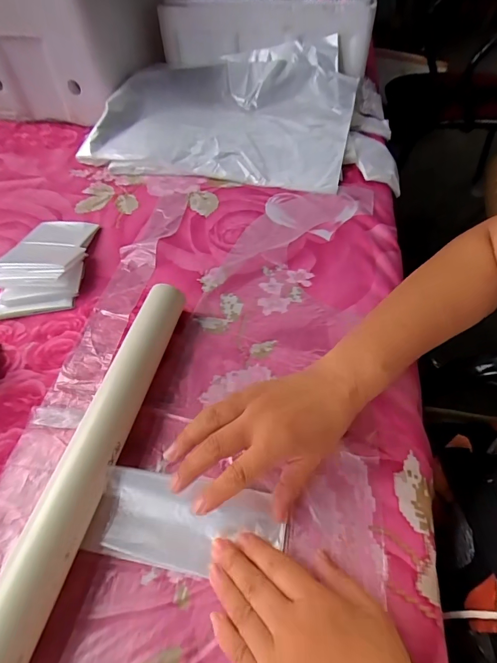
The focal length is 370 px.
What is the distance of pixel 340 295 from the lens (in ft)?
1.390

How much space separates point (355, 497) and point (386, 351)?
0.383ft

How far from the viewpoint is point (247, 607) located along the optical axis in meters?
0.229

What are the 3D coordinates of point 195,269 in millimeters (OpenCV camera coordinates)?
(-65, -76, 457)

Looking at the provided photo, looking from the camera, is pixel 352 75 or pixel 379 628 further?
pixel 352 75

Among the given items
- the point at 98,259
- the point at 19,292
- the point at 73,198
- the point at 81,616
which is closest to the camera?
the point at 81,616

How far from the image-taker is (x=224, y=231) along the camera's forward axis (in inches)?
19.72

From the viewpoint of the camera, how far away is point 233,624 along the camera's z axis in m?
0.229

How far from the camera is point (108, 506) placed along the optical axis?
28.0 cm

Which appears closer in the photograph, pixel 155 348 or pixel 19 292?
pixel 155 348

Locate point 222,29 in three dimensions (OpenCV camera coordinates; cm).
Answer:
(-5.0, -57.9, 71.2)

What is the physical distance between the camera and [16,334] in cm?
39.7

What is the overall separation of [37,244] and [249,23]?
1.914 feet

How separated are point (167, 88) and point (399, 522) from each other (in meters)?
0.719

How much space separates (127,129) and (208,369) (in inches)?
18.59

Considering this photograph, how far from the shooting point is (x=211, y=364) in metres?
0.369

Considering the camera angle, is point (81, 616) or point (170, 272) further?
point (170, 272)

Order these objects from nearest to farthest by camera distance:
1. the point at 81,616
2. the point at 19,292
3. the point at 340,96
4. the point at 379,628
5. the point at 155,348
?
the point at 379,628 → the point at 81,616 → the point at 155,348 → the point at 19,292 → the point at 340,96

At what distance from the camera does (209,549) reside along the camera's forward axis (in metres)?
0.269

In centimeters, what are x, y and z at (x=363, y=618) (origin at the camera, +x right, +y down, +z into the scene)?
(6.6, 16.6, 21.5)

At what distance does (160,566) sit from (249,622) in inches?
2.97

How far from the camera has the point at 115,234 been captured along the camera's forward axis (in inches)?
19.53

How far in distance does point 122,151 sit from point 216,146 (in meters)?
0.151
